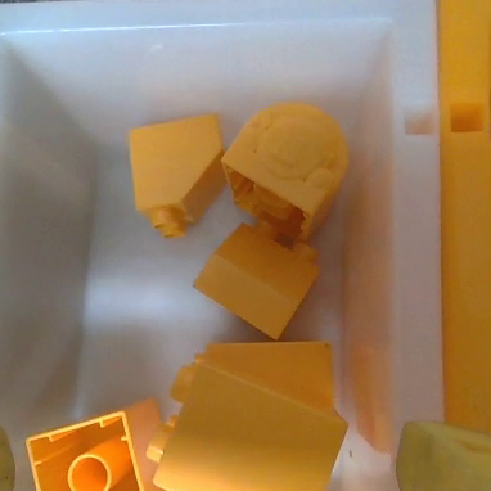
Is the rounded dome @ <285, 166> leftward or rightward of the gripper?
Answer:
The rounded dome @ <285, 166>? right.
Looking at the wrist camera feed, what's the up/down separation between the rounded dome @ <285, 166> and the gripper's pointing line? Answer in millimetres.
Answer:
Moving 34 mm up aligns it.
